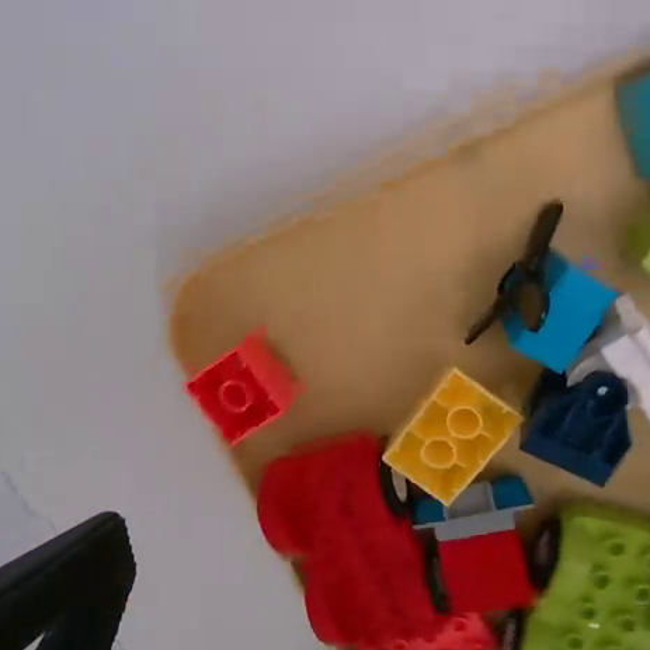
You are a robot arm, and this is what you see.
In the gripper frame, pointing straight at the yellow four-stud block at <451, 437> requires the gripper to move down.
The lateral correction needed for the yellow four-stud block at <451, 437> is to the right.
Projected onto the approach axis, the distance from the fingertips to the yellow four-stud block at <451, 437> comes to 0.104 meters.
